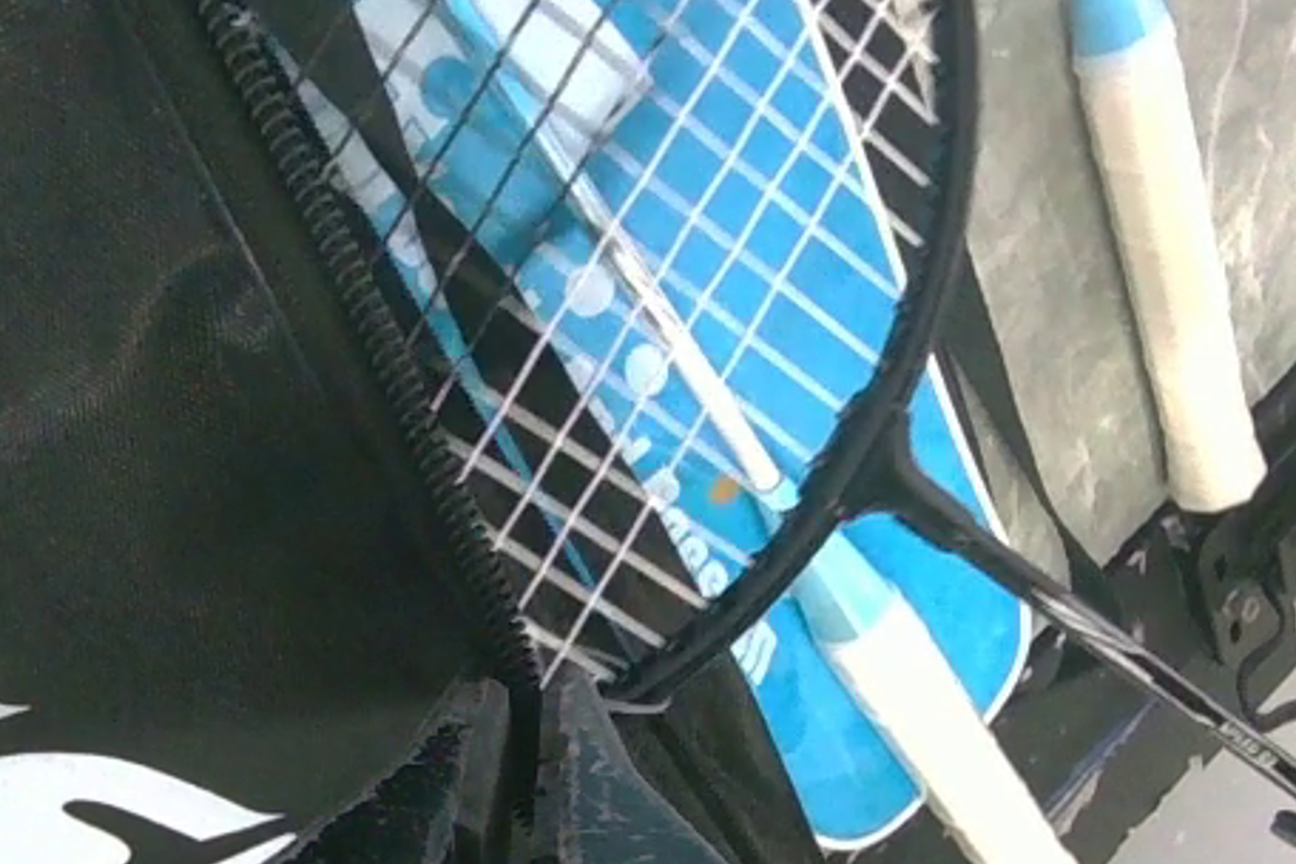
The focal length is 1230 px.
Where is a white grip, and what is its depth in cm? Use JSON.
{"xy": [1135, 98], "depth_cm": 32.1}
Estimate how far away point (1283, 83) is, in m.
0.387
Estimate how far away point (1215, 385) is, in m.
0.377
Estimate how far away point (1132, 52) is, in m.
0.314
